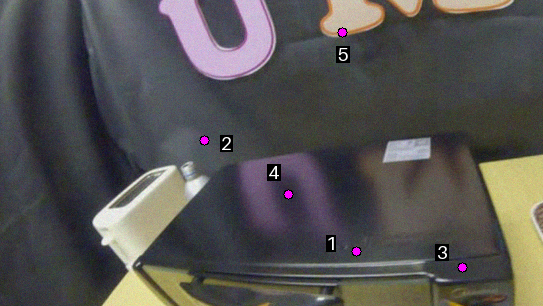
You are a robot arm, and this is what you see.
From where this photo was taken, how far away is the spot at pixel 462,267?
approximately 15.5 centimeters
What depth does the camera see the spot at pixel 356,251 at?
approximately 20.7 centimeters
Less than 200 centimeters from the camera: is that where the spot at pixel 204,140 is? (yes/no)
yes
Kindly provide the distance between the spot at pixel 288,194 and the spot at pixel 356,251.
approximately 12.4 centimeters
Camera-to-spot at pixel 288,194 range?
approximately 32.0 centimeters
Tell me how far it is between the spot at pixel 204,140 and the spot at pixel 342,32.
approximately 47.3 centimeters
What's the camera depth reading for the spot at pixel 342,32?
approximately 57.5 centimeters
